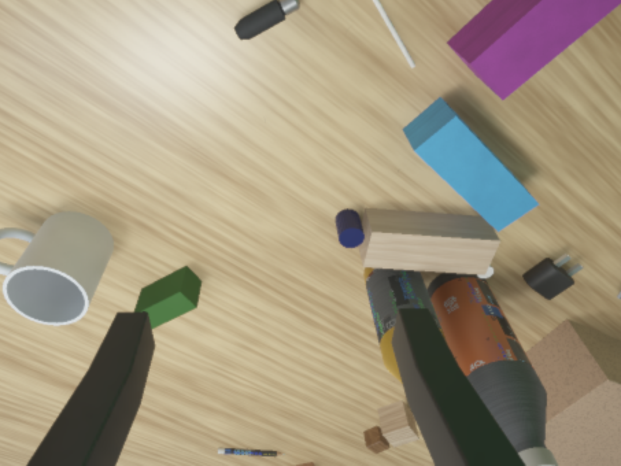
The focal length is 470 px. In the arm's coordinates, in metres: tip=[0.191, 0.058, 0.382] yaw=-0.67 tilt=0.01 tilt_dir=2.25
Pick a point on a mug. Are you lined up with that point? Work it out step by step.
Mug: pixel (58, 251)
Spot straight below the gripper: (273, 33)
Error right in the image ~ -0.192 m
Error up in the image ~ -0.172 m
Image right, in the arm's axes = (cos(yaw), sin(yaw)) = (cos(-0.67), sin(-0.67)) = (0.784, -0.621)
Image up, in the arm's axes = (-sin(yaw), cos(yaw)) = (0.621, 0.784)
Move = error right * image right + error up * image up = -0.192 * (0.784, -0.621) + (-0.172) * (0.621, 0.784) = (-0.257, -0.016) m
Goal = tip + move = (0.191, 0.058) + (-0.257, -0.016) = (-0.066, 0.042) m
Distance to move = sqrt((-0.257)**2 + (-0.016)**2) = 0.257 m
Lined up (within 0.02 m)? 0.257 >= 0.02, so no
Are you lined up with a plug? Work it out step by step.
Plug: pixel (266, 17)
Spot straight below the gripper: (273, 33)
Error right in the image ~ -0.005 m
Error up in the image ~ 0.015 m
Image right, in the arm's axes = (cos(yaw), sin(yaw)) = (cos(-0.67), sin(-0.67)) = (0.784, -0.621)
Image up, in the arm's axes = (-sin(yaw), cos(yaw)) = (0.621, 0.784)
Move = error right * image right + error up * image up = -0.005 * (0.784, -0.621) + 0.015 * (0.621, 0.784) = (0.005, 0.015) m
Goal = tip + move = (0.191, 0.058) + (0.005, 0.015) = (0.196, 0.073) m
Distance to move = sqrt(0.005**2 + 0.015**2) = 0.016 m
Lined up (within 0.02 m)? 0.016 < 0.02, so yes
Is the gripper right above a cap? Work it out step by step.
Cap: pixel (350, 228)
Spot straight below the gripper: (273, 33)
Error right in the image ~ 0.071 m
Error up in the image ~ -0.168 m
Image right, in the arm's axes = (cos(yaw), sin(yaw)) = (cos(-0.67), sin(-0.67)) = (0.784, -0.621)
Image up, in the arm's axes = (-sin(yaw), cos(yaw)) = (0.621, 0.784)
Move = error right * image right + error up * image up = 0.071 * (0.784, -0.621) + (-0.168) * (0.621, 0.784) = (-0.049, -0.176) m
Goal = tip + move = (0.191, 0.058) + (-0.049, -0.176) = (0.142, -0.118) m
Distance to move = sqrt((-0.049)**2 + (-0.176)**2) = 0.183 m
Lined up (within 0.02 m)? 0.183 >= 0.02, so no
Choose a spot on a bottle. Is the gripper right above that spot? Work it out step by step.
Bottle: pixel (494, 361)
Spot straight below the gripper: (273, 33)
Error right in the image ~ 0.191 m
Error up in the image ~ -0.248 m
Image right, in the arm's axes = (cos(yaw), sin(yaw)) = (cos(-0.67), sin(-0.67)) = (0.784, -0.621)
Image up, in the arm's axes = (-sin(yaw), cos(yaw)) = (0.621, 0.784)
Move = error right * image right + error up * image up = 0.191 * (0.784, -0.621) + (-0.248) * (0.621, 0.784) = (-0.004, -0.313) m
Goal = tip + move = (0.191, 0.058) + (-0.004, -0.313) = (0.187, -0.255) m
Distance to move = sqrt((-0.004)**2 + (-0.313)**2) = 0.313 m
Lined up (within 0.02 m)? 0.313 >= 0.02, so no
